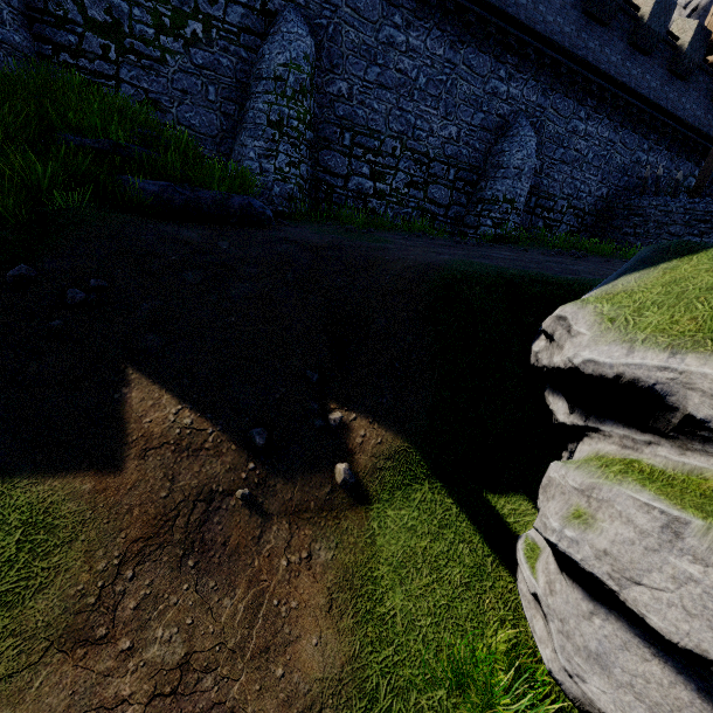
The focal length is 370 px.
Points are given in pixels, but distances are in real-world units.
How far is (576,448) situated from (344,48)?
15321 mm

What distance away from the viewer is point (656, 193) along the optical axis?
1837 cm

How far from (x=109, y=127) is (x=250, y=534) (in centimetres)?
892

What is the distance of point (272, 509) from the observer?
490 centimetres

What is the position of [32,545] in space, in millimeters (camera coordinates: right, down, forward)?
(-3198, 1865, 3737)

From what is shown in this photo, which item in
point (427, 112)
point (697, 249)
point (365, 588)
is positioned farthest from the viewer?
point (427, 112)

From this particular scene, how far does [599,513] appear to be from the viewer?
9.60 ft

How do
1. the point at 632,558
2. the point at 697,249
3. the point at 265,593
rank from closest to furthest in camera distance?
the point at 632,558
the point at 697,249
the point at 265,593

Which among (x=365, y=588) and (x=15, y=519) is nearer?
(x=15, y=519)

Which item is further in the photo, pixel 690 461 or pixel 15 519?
pixel 15 519

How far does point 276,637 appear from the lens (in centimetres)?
396

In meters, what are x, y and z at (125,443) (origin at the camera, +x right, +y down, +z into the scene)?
(-2.84, 1.08, 4.65)

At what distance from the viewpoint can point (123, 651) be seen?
3.46 m

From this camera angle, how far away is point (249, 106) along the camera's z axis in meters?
12.7

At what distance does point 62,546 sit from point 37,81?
10.5m

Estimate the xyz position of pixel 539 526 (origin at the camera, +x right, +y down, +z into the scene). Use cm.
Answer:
(166, 154, 335)

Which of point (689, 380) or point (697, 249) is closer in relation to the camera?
point (689, 380)

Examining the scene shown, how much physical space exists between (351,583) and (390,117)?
1592cm

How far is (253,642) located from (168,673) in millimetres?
773

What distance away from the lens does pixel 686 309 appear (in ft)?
9.61

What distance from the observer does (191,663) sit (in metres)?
3.56

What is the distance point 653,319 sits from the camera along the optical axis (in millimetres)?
3030

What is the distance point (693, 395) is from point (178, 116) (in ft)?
50.2
